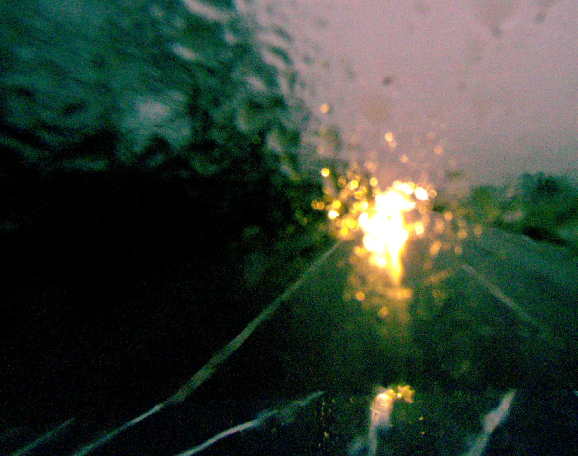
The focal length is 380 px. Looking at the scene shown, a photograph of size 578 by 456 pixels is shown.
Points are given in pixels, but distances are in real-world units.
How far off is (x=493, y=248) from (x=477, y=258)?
1.97m

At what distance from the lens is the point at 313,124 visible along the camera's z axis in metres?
27.0

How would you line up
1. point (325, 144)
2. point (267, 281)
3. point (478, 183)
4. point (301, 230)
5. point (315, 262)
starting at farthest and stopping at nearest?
point (325, 144) > point (301, 230) > point (315, 262) > point (267, 281) > point (478, 183)

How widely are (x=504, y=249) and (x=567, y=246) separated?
3242 millimetres

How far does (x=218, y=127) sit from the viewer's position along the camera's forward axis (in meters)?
23.4

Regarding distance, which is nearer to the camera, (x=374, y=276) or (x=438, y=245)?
(x=374, y=276)

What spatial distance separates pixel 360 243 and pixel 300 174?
14756 mm

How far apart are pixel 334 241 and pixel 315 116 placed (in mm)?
13455

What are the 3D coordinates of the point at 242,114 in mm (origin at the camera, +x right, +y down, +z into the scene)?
(-2866, -7427, 25782)

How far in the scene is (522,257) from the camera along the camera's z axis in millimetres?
8991

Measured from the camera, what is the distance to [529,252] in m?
9.65

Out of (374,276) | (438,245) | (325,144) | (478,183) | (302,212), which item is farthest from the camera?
(325,144)

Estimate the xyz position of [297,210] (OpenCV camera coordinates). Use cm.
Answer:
(70, -124, 2675)

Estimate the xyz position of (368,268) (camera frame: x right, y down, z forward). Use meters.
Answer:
(1.84, 0.95, 8.69)

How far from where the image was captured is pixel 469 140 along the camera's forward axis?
7.84 ft

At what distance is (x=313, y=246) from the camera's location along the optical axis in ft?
47.8

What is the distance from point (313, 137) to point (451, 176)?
62493 millimetres

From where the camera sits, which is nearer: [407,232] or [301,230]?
[407,232]

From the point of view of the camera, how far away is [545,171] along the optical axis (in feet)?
6.78

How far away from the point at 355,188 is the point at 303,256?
216 ft

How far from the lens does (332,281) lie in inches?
305

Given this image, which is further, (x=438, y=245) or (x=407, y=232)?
(x=407, y=232)

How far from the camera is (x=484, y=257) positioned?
9.12m
